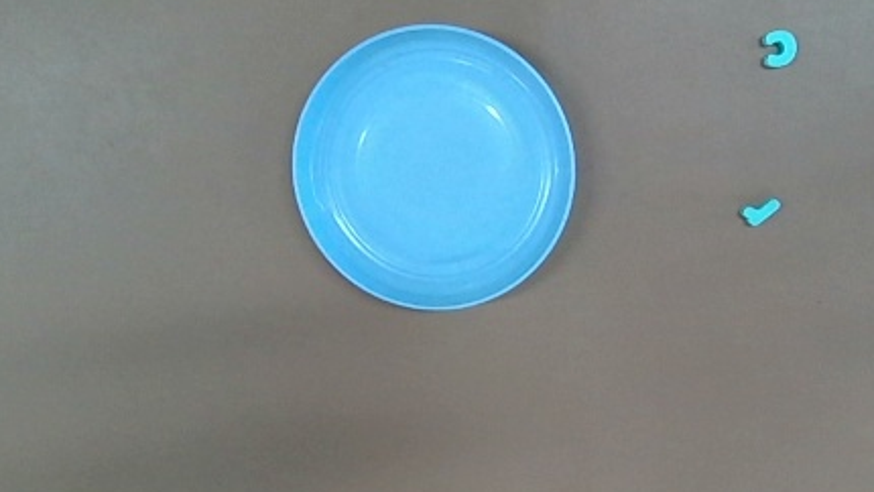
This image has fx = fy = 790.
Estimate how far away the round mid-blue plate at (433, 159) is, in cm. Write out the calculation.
Physical size ≈ 19.8 cm
Opposite edges: (433, 25), (433, 310)
Size in the image = 310 - 25 = 285 px
Depth = focal length * physical size / size in the image = 790 * 19.8 / 285 = 54.9 cm
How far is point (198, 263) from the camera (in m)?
0.59
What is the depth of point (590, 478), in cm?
62.6
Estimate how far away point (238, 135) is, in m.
0.57
